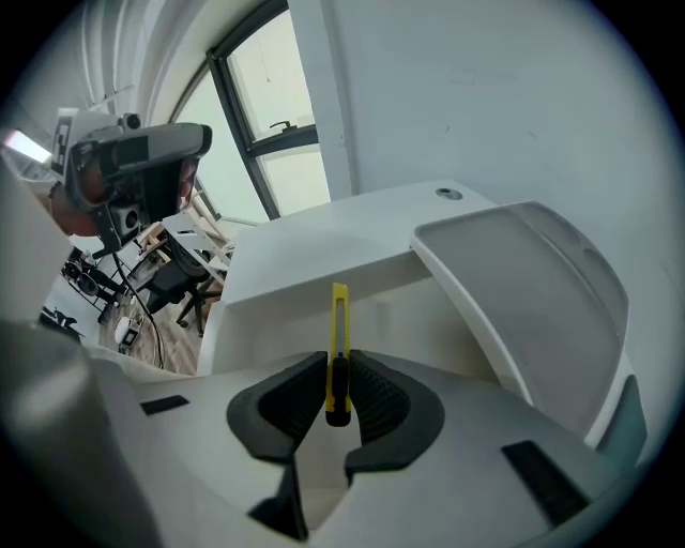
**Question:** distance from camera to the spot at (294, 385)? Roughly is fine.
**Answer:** about 0.07m

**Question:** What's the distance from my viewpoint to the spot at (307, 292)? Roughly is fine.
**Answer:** about 0.15m

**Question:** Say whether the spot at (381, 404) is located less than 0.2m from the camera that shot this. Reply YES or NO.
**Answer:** YES

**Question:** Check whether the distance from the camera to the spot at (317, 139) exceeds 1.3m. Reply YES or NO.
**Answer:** NO

